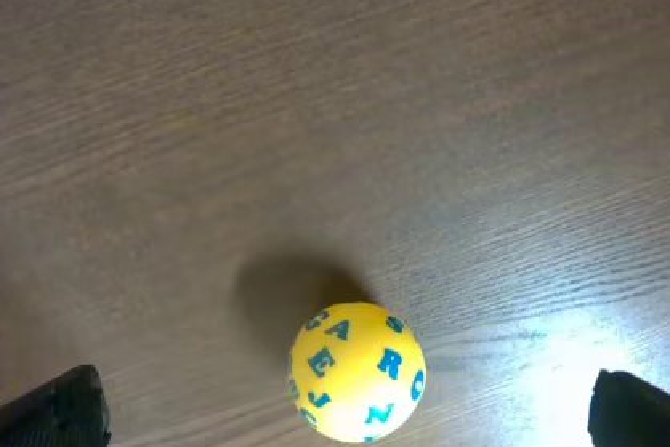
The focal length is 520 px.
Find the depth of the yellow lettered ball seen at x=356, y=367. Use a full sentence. The camera is 22.7 centimetres from the yellow lettered ball seen at x=356, y=367.
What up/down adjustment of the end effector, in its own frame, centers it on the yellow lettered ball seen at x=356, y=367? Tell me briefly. It's 8.8 centimetres down in the gripper's frame.
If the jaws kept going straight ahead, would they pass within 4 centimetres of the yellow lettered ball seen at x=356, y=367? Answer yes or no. No.
